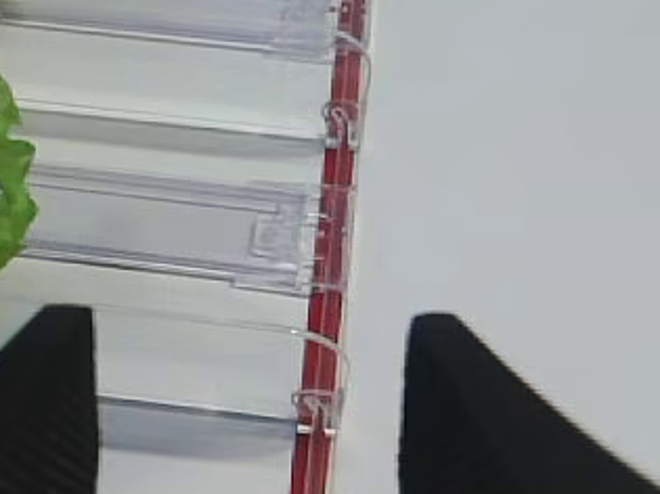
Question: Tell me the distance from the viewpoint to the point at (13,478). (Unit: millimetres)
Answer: 84 millimetres

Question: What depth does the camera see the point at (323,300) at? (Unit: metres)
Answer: 0.326 metres

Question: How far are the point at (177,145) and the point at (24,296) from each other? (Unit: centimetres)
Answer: 7.5 centimetres

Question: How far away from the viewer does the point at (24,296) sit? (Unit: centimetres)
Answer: 31.7 centimetres

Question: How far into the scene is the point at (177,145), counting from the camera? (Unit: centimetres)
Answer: 35.3 centimetres

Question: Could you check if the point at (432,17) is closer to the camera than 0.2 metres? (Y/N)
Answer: N

